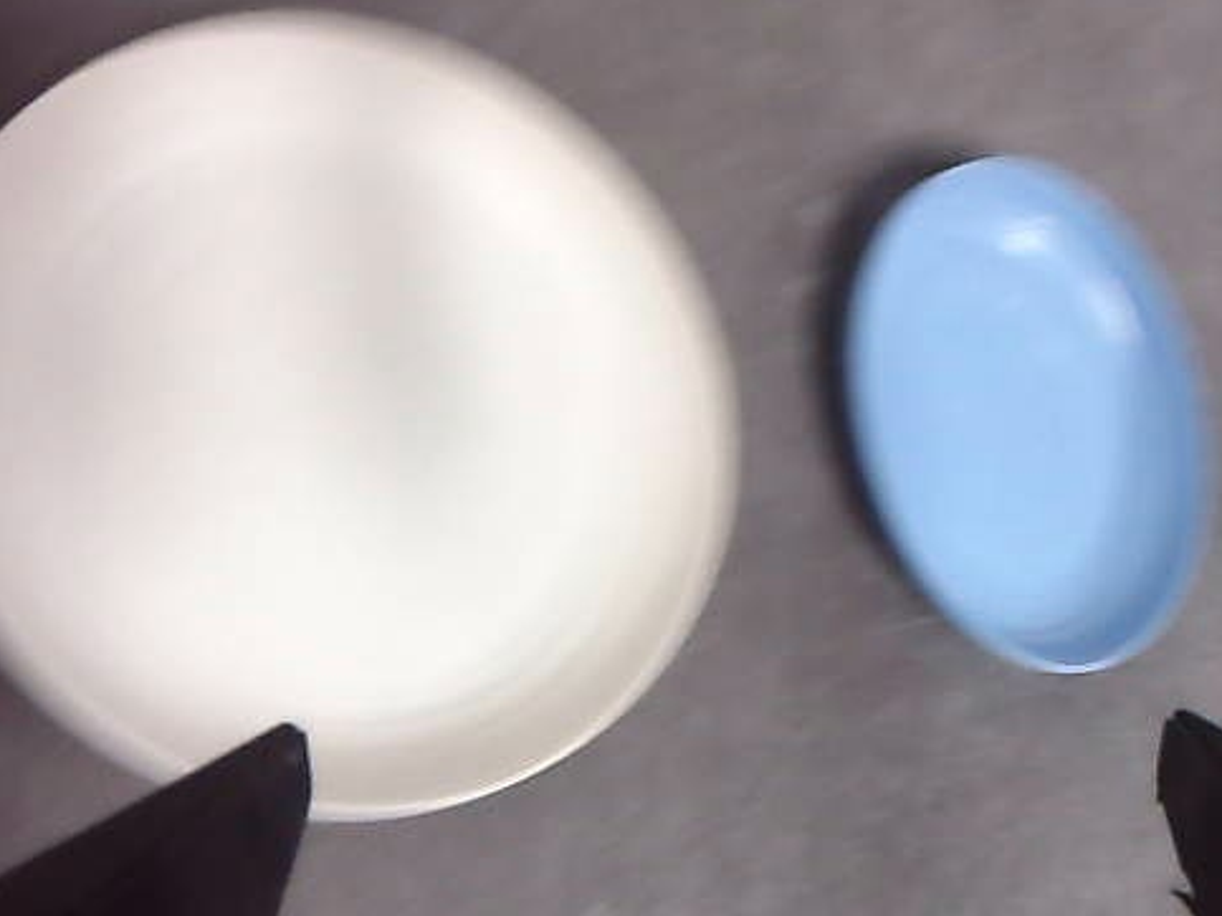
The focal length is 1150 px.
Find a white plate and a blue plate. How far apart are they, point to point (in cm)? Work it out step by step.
White plate: pixel (320, 398), depth ≈ 30.4 cm
Blue plate: pixel (1030, 408), depth ≈ 46.5 cm
Offset in the image plane ≈ 22.9 cm
Depth offset = 46.5 − 30.4 = 16.1 cm
Straight-line distance = √(offset in the image plane² + depth offset²) = √(22.9² + 16.1²) = 28.0 cm
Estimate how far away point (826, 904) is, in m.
0.378
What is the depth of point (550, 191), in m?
0.338
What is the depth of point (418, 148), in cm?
32.3
